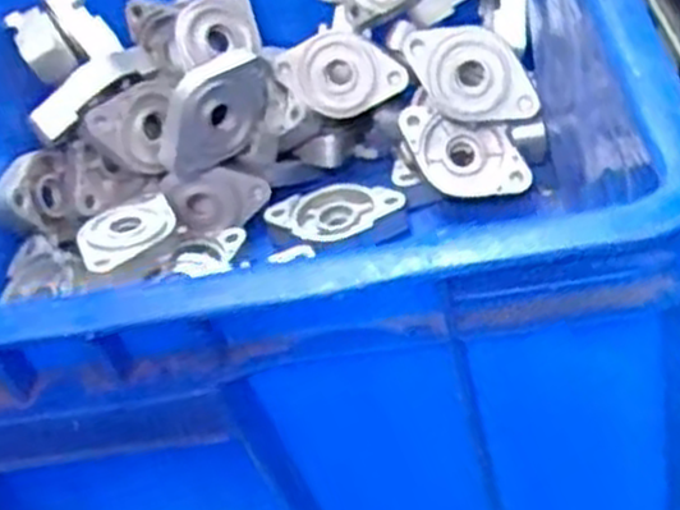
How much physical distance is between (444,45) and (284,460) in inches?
16.21

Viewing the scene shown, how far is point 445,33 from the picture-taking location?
0.705m

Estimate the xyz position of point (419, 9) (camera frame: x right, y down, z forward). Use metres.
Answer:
(0.060, -0.183, 0.731)

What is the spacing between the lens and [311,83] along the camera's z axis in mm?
773

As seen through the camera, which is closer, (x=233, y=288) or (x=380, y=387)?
(x=233, y=288)

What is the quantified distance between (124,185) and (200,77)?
0.329ft

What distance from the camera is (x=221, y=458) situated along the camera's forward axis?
0.345 meters

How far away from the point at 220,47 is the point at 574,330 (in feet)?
1.677

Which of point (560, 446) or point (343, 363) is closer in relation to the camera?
point (343, 363)

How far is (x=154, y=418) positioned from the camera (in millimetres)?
325

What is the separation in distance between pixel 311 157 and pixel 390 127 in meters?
0.071

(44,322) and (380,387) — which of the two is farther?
(380,387)

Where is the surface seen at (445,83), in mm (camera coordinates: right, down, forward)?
(75, -123, 704)

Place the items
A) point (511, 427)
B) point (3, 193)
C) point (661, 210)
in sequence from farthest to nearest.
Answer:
point (3, 193) → point (511, 427) → point (661, 210)

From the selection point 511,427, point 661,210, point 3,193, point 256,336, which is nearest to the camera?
point 661,210

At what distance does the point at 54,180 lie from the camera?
72.2cm

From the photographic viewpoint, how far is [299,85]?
775 mm

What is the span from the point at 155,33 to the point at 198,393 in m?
0.514

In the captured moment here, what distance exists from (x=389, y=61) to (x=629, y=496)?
1.449ft

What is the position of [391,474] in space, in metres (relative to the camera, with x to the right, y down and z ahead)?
(0.020, 0.082, 0.381)

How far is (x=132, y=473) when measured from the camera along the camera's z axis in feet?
1.147

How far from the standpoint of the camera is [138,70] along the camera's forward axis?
2.397 feet

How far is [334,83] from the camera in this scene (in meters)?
0.771
